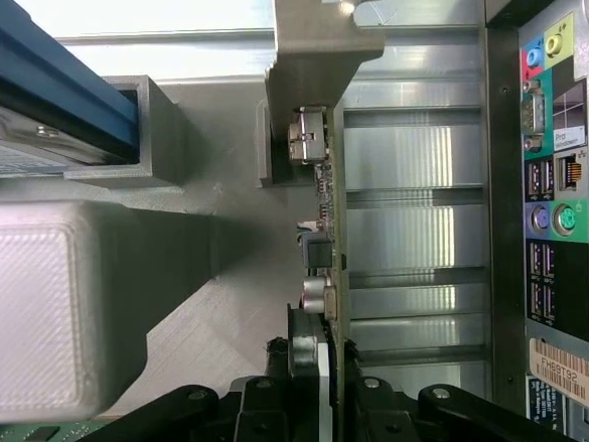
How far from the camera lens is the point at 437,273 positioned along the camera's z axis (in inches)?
7.76

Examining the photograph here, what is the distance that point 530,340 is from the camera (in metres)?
0.177

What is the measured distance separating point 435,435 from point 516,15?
171 mm

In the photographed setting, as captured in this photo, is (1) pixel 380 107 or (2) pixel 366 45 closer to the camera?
(2) pixel 366 45

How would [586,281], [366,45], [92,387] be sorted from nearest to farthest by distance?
[92,387], [366,45], [586,281]

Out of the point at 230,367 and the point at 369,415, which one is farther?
the point at 230,367

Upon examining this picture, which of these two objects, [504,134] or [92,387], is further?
[504,134]

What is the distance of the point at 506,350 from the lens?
0.595ft

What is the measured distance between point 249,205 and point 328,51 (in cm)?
12.3

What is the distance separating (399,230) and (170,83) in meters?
0.133

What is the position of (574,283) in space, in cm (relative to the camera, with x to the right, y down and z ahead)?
(10.8, 2.4, 15.1)

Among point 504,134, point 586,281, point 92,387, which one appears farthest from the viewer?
point 504,134

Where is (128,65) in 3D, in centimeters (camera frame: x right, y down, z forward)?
(-8.1, -7.5, 19.3)

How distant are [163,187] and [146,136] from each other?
0.042 meters

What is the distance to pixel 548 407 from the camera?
0.594ft

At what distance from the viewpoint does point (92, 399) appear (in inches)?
1.91

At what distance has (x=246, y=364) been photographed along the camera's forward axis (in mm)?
190

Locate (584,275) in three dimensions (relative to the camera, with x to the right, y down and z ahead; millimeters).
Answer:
(108, 20, 146)

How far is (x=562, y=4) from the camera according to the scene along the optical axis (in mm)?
154

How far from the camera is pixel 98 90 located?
121mm

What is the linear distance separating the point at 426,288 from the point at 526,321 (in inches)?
1.81

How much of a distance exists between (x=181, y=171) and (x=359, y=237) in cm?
9.1

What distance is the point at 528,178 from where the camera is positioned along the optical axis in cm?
17.6
